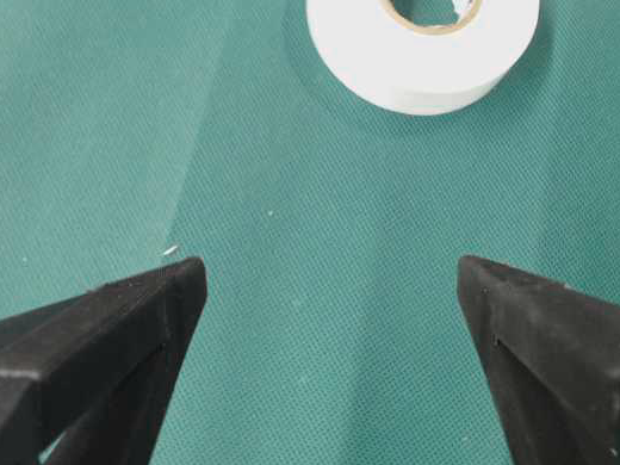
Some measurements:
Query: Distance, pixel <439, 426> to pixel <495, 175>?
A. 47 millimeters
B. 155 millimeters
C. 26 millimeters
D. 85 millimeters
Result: D. 85 millimeters
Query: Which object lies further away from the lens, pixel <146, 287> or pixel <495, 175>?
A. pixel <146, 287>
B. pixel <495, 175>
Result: B. pixel <495, 175>
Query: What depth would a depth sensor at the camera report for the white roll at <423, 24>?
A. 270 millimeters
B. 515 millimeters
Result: A. 270 millimeters
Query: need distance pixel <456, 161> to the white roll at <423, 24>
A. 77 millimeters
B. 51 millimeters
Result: B. 51 millimeters
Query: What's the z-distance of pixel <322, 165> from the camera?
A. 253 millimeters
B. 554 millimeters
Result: A. 253 millimeters
